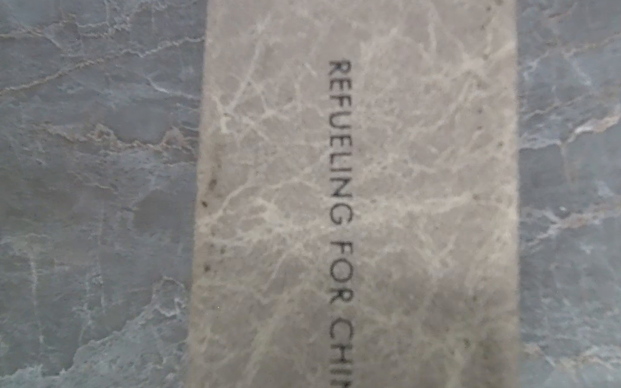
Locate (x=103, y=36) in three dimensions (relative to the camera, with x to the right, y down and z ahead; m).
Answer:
(-0.064, -0.046, 0.133)

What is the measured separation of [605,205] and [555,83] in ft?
0.113

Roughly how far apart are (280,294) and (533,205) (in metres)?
0.074

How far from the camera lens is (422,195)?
77 millimetres

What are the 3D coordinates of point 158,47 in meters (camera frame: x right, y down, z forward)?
(-0.046, -0.042, 0.129)

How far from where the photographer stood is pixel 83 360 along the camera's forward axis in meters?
0.128

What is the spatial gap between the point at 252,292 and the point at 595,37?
0.366 feet

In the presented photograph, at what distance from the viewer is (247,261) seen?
0.082 metres

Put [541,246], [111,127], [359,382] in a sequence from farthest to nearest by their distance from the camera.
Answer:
[111,127] > [541,246] > [359,382]

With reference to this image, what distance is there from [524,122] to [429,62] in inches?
1.82

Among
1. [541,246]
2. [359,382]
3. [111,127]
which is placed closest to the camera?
[359,382]

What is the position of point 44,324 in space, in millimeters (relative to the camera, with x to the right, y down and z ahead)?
(-81, 38, 131)

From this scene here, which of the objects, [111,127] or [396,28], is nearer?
[396,28]

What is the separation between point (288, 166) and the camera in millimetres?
83

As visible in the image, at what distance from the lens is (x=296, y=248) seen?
3.17 inches

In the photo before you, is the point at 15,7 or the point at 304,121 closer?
the point at 304,121

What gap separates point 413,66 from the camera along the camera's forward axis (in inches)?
3.15

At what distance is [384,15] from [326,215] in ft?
0.133

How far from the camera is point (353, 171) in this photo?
80mm

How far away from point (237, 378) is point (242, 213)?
3.1cm

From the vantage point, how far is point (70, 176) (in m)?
0.132

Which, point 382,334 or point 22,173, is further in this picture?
point 22,173

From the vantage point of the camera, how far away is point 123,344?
125 mm
